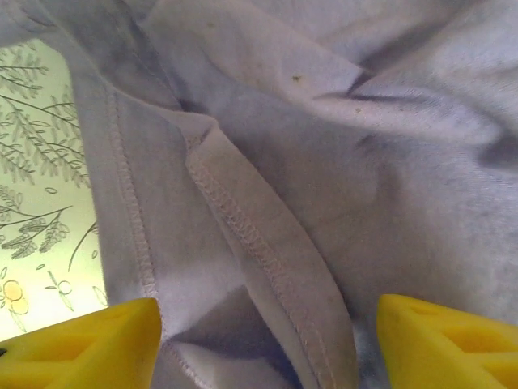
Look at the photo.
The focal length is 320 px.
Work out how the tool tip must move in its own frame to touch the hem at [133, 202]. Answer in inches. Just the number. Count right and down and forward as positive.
-2.1, -0.6, 1.7

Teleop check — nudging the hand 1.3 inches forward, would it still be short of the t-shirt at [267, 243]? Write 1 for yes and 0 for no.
0

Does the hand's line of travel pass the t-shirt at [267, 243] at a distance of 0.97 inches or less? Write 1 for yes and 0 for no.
1

